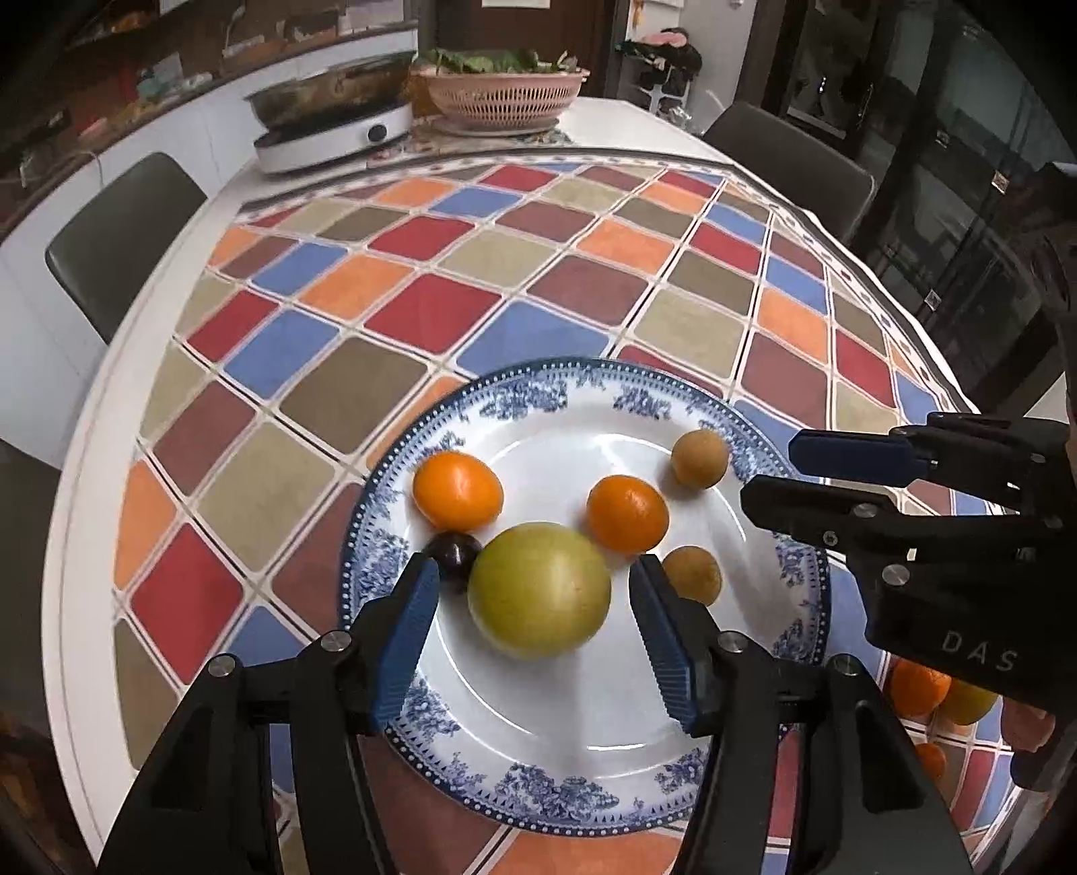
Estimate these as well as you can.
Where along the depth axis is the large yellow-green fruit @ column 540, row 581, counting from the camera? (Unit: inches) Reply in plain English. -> The distance between the lens and the large yellow-green fruit @ column 540, row 581 is 4.8 inches.
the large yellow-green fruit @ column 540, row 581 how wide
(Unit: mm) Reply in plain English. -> The physical width of the large yellow-green fruit @ column 540, row 581 comes out to 47 millimeters.
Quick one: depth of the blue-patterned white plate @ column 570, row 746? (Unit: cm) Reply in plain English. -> The camera sees the blue-patterned white plate @ column 570, row 746 at a depth of 13.0 centimeters.
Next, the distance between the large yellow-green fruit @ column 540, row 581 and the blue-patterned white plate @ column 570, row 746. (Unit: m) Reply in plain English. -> The distance of the large yellow-green fruit @ column 540, row 581 from the blue-patterned white plate @ column 570, row 746 is about 0.074 meters.
